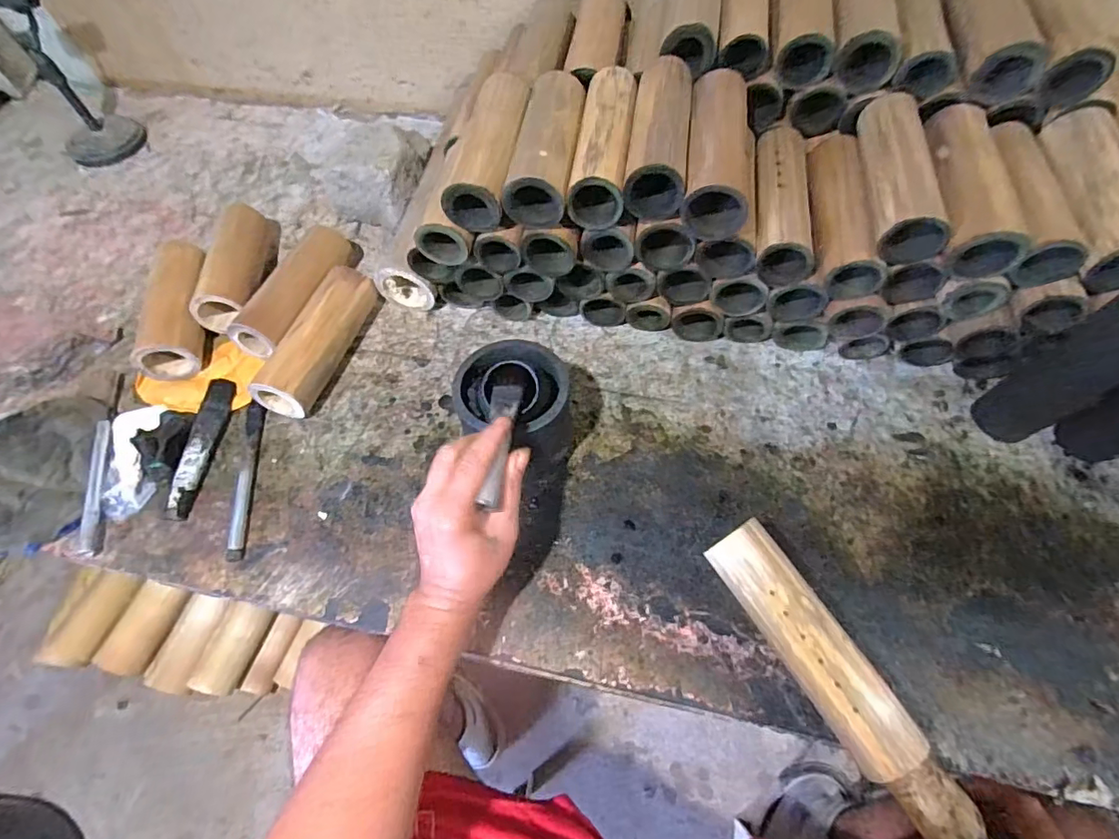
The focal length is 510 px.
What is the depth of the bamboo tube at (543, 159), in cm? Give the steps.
Opposite edges: (557, 71), (528, 228)
Real size ≈ 15.8 cm
Size in pixels = sqrt((557 - 528)^2 + (228 - 71)^2) = 160 px
Depth = focal length * real size / size in pixels = 510 * 15.8 / 160 = 50.4 cm
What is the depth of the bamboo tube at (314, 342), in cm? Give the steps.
Opposite edges: (360, 274), (271, 412)
Real size ≈ 18.5 cm
Size in pixels = sqrt((360 - 271)^2 + (412 - 274)^2) = 164 px
Depth = focal length * real size / size in pixels = 510 * 18.5 / 164 = 57.5 cm
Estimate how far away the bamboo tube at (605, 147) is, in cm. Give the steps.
Opposite edges: (610, 66), (592, 229)
Real size ≈ 16.2 cm
Size in pixels = sqrt((610 - 592)^2 + (229 - 66)^2) = 164 px
Depth = focal length * real size / size in pixels = 510 * 16.2 / 164 = 50.4 cm
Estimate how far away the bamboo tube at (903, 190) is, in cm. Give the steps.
Opposite edges: (885, 94), (917, 262)
Real size ≈ 16.2 cm
Size in pixels = sqrt((917 - 885)^2 + (262 - 94)^2) = 171 px
Depth = focal length * real size / size in pixels = 510 * 16.2 / 171 = 48.3 cm
